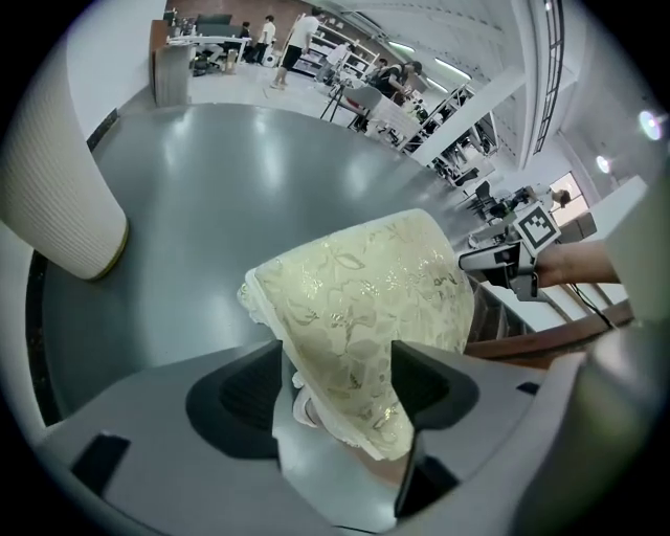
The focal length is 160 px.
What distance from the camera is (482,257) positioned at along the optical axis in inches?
9.05

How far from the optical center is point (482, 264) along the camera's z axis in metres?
0.231

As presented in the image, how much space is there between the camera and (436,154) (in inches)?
73.88
